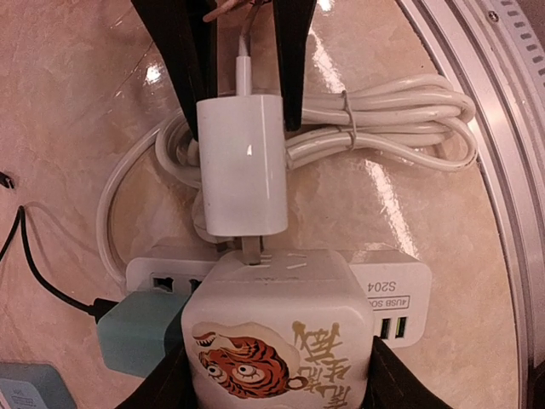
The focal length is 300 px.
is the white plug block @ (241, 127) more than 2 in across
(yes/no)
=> No
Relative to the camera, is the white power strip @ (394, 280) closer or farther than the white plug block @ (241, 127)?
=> Farther
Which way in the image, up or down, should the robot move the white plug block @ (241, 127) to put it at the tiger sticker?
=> Down
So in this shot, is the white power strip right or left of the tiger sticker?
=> Right
